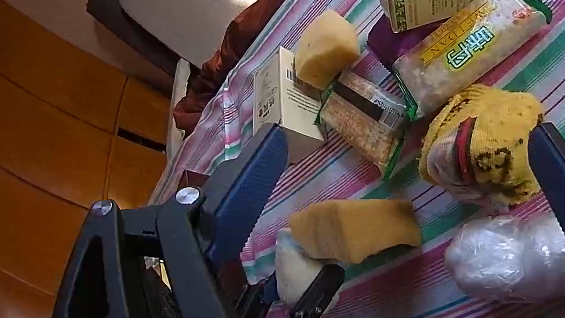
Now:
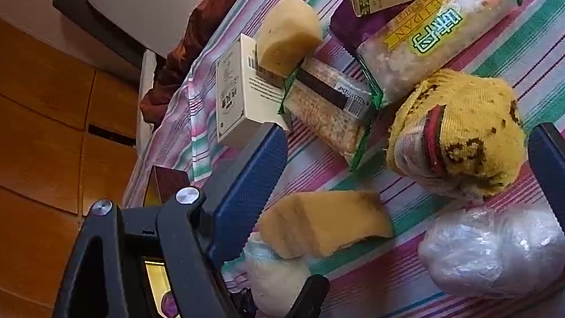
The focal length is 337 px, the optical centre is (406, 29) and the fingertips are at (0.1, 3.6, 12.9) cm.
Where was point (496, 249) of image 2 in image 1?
[518, 255]
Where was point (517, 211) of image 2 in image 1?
[541, 219]
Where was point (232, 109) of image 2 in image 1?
[269, 118]
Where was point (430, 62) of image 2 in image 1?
[463, 77]
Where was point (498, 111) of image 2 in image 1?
[525, 123]
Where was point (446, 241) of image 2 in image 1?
[471, 246]
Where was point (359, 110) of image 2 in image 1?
[393, 122]
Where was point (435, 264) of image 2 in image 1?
[460, 267]
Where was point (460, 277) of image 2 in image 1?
[482, 280]
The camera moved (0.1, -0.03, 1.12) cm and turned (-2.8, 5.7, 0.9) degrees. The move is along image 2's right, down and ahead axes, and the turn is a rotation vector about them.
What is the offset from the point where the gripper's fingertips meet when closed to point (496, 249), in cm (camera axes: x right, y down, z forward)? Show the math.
Match in image 1: (518, 255)
Lens distortion: too large to triangulate
Depth by eye ~ 11.7 cm
Right of the camera ~ 3.8 cm
Down from the camera ~ 9.3 cm
From the fingertips = (right, down, depth) - fingertips = (3.8, 9.3, 11.7) - (0.1, 3.6, 12.9) = (3.7, 5.7, -1.2) cm
Between the fingers? no
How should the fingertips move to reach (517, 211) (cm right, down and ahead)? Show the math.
Match in image 1: (541, 219)
Lens distortion: too large to triangulate
Depth by eye ~ 13.4 cm
Right of the camera ~ 5.1 cm
Down from the camera ~ 8.4 cm
From the fingertips = (right, down, depth) - fingertips = (5.1, 8.4, 13.4) - (0.1, 3.6, 12.9) = (5.0, 4.8, 0.5) cm
Between the fingers? no
